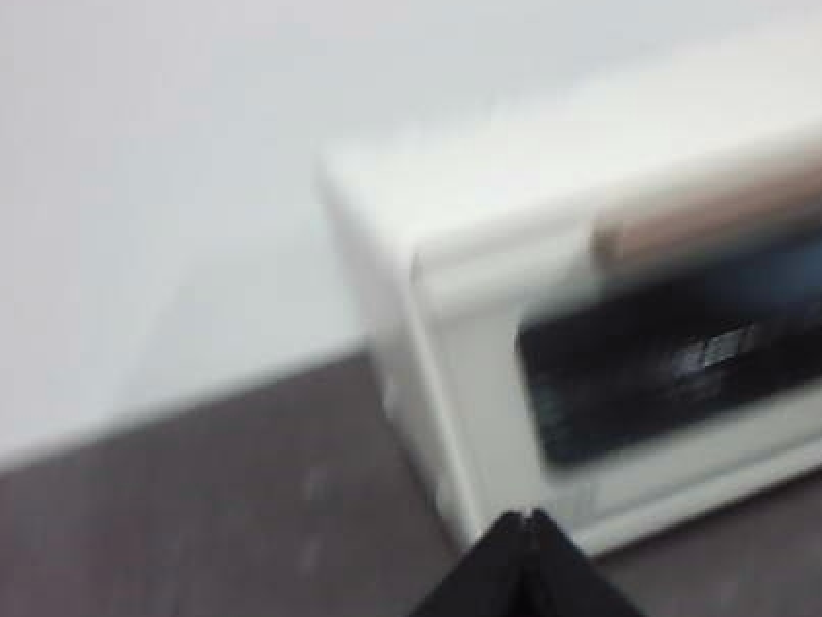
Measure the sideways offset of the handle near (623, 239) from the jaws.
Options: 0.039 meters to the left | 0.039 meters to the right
0.039 meters to the right
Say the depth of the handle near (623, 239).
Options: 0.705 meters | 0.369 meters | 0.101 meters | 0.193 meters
0.369 meters
